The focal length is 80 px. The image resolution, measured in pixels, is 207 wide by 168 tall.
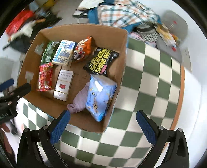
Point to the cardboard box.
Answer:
(116, 72)

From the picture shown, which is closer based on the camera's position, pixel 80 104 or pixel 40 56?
pixel 80 104

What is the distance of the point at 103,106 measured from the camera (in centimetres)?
16.2

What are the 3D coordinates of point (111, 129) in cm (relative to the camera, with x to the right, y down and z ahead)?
(3.1, 15.0, 26.1)

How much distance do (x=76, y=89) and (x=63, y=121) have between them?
0.186 meters

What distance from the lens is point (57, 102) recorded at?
0.262 m

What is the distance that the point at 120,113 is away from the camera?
264mm

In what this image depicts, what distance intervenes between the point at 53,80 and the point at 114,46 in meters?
0.263

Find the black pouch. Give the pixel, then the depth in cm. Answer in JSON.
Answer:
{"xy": [101, 61], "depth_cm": 24.0}

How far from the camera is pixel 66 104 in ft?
0.855

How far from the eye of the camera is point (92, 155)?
0.837ft

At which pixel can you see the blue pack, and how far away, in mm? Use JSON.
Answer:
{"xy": [101, 95], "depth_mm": 160}

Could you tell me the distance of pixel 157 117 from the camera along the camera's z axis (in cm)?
25.6

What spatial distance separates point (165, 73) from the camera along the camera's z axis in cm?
26.5

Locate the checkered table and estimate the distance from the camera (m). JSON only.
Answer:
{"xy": [148, 72], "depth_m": 0.268}

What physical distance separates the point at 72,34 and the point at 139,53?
262mm

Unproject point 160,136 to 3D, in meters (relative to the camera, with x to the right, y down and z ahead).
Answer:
(0.057, 0.048, 0.052)

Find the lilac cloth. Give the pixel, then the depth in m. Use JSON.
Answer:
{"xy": [80, 100], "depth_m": 0.218}

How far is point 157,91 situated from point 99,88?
247 mm

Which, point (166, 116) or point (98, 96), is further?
point (166, 116)

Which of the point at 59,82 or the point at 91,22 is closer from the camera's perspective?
the point at 59,82

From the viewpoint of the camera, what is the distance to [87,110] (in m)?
0.253
